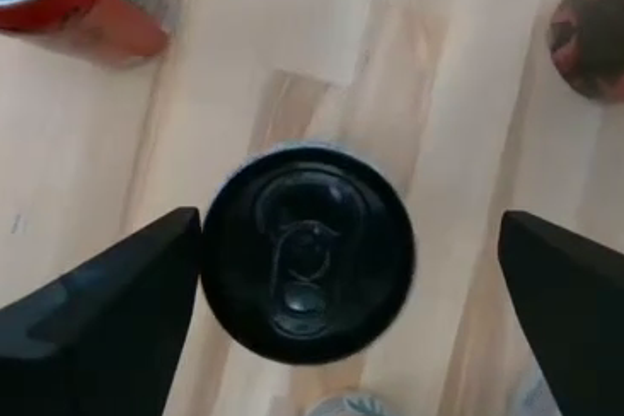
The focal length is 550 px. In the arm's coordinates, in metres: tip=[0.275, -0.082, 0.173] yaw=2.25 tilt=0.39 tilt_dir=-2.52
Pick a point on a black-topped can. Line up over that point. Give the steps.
Black-topped can: at (307, 249)
Spot straight below the gripper: (344, 223)
Error right in the picture ≈ -0.009 m
Error up in the picture ≈ -0.006 m
Picture right, in the arm's axes = (cos(yaw), sin(yaw)) = (cos(2.25), sin(2.25)) = (-0.628, 0.778)
Picture up, in the arm's axes = (-sin(yaw), cos(yaw)) = (-0.778, -0.628)
Move = error right × picture right + error up × picture up = -0.009 × (-0.628, 0.778) + (-0.006) × (-0.778, -0.628) = (0.010, -0.003) m
Goal = tip + move = (0.275, -0.082) + (0.010, -0.003) = (0.285, -0.085) m
Distance to move = √(0.010² + (-0.003)²) = 0.010 m
Lined up before moving (within 0.02 m)? 0.010 < 0.02, so yes
